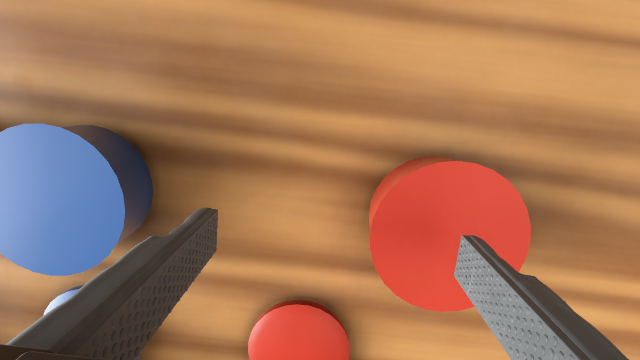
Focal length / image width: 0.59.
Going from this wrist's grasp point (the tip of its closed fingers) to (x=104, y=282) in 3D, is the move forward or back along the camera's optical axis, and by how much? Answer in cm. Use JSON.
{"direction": "back", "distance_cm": 8.6}

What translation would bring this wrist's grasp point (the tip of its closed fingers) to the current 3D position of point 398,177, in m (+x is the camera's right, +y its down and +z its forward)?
(0.042, -0.035, 0.045)

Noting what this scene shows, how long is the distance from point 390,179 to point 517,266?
9.5 centimetres

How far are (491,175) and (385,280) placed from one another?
0.091m

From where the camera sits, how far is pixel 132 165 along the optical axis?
0.857 feet

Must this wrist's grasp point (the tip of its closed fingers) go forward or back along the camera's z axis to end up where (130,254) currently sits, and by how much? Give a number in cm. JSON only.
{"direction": "back", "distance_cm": 6.6}

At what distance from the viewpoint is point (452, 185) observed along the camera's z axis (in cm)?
22.8

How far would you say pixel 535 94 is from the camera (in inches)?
10.39

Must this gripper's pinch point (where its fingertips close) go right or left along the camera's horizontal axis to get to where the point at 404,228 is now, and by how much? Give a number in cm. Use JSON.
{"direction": "right", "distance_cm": 4.3}

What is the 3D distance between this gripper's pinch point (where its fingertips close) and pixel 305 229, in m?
0.086

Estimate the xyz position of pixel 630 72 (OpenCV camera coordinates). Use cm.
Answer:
(21.0, -7.3, 25.9)

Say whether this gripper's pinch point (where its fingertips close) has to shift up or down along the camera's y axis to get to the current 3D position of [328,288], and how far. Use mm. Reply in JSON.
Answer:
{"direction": "down", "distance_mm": 51}

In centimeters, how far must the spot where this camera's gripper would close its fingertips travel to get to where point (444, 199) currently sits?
7.3

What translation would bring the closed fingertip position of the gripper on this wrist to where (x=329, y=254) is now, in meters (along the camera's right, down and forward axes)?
(-0.002, 0.023, 0.087)

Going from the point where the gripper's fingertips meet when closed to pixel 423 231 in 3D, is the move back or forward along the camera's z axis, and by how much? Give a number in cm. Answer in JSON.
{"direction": "forward", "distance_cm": 2.9}

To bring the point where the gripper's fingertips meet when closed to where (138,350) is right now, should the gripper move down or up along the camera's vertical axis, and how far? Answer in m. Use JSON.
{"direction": "down", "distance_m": 0.021}

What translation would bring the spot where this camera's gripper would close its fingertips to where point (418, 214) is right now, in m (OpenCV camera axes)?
(0.051, -0.013, 0.027)

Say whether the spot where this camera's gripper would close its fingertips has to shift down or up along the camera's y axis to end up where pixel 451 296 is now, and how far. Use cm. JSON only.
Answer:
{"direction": "down", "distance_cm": 4.0}

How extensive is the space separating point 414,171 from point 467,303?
0.306 feet

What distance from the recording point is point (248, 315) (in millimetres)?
305
